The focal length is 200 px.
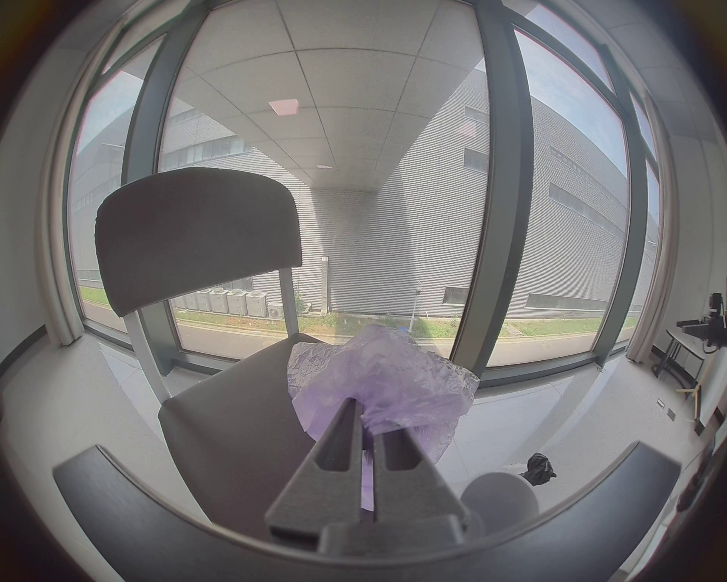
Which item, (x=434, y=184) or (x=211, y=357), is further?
(x=211, y=357)

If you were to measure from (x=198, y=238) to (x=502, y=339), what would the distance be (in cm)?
116.6

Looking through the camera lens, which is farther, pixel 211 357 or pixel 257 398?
pixel 211 357

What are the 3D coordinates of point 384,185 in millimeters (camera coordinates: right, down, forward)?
(67, -355, 605)

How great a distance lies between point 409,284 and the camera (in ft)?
2.37

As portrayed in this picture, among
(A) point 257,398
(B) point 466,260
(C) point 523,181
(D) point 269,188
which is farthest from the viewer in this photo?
(B) point 466,260

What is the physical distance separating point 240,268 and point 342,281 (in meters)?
0.41

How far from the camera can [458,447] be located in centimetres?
56.5

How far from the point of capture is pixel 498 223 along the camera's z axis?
57.8 cm

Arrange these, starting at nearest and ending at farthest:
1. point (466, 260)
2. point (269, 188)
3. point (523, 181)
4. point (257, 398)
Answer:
1. point (257, 398)
2. point (269, 188)
3. point (523, 181)
4. point (466, 260)

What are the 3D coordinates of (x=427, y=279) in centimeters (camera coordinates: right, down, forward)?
(24.1, -4.6, 72.0)

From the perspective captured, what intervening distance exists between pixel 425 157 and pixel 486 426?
1072 millimetres

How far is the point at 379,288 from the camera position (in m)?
0.72

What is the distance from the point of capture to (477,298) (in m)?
0.70

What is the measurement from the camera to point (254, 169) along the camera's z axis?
1.834 ft

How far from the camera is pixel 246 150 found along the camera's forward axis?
529 millimetres

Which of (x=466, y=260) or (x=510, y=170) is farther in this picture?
(x=466, y=260)

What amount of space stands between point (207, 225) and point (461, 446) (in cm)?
97.4

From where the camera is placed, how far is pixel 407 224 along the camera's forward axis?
650mm

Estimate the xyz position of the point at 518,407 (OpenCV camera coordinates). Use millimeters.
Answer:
(745, 557, 705)

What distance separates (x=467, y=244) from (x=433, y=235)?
0.14 meters

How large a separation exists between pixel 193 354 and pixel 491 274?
1387 mm

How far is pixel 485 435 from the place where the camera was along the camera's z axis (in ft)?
1.95
